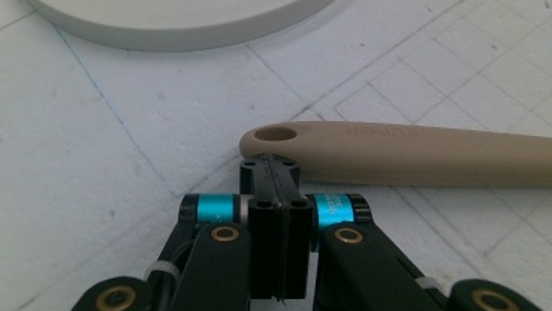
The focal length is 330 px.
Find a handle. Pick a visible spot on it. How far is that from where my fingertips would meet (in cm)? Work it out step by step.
Where the fingertips would meet: at (262, 188), depth ≈ 11.4 cm
Handle: at (352, 153), depth ≈ 10.9 cm
Forward = object depth − fingertip depth = 10.9 − 11.4 = -0.5 cm
Right of the fingertips ≈ 3.0 cm
Down from the fingertips ≈ -1.2 cm
Straight-line distance = √(forward² + right² + down²) = √((-0.5)² + 3.0² + (-1.2)²) = 3.3 cm
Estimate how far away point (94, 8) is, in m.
0.15
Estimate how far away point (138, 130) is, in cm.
13.3
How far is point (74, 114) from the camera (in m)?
0.14
